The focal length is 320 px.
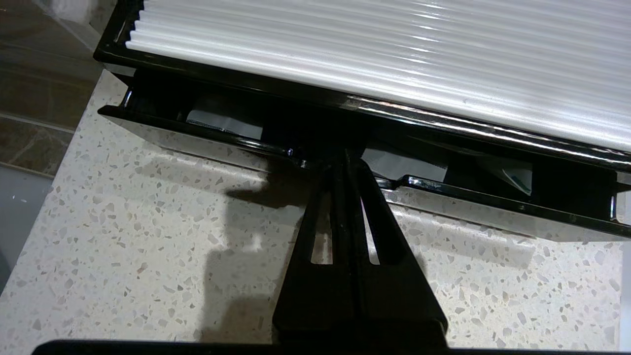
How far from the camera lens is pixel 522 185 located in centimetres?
13.0

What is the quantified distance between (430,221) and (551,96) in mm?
81

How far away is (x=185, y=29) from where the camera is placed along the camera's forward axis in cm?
12.9

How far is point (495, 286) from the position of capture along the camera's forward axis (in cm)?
16.6

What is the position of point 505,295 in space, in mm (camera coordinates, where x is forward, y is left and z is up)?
(165, -98, -59)

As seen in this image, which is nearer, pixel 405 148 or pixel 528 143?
pixel 528 143

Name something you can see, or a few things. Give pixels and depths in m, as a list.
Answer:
- drawer tray [493, 204]: 0.118 m

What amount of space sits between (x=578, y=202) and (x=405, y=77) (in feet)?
0.28

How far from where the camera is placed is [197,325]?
6.54 inches

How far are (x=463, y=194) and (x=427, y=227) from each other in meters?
0.06

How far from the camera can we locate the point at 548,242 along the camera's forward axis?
6.71 inches

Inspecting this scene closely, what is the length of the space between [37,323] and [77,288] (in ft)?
0.08

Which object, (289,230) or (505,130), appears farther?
(289,230)

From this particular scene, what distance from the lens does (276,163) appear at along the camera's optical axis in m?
0.14

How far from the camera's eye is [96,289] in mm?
173

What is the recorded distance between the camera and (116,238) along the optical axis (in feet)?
0.59

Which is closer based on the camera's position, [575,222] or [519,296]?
[575,222]

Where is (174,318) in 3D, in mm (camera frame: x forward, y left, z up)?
(167, 74, -71)
